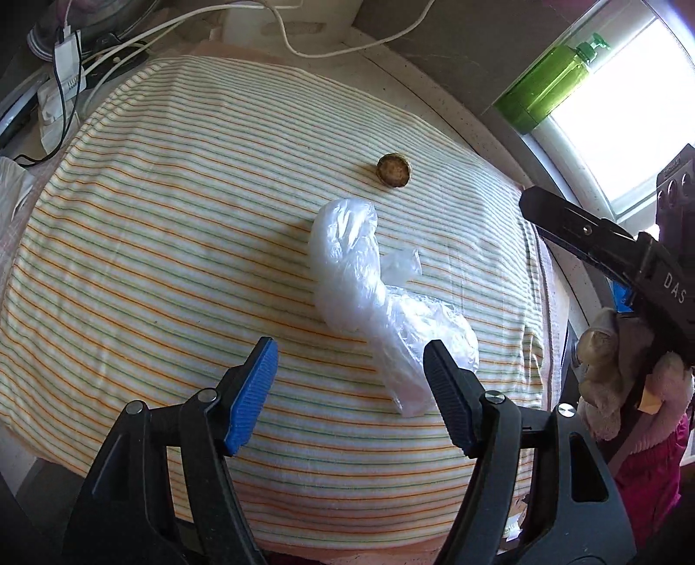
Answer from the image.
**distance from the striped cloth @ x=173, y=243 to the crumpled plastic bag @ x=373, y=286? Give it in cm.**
13.6 cm

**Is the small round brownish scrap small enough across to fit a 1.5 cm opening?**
no

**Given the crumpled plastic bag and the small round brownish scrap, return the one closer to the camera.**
the crumpled plastic bag

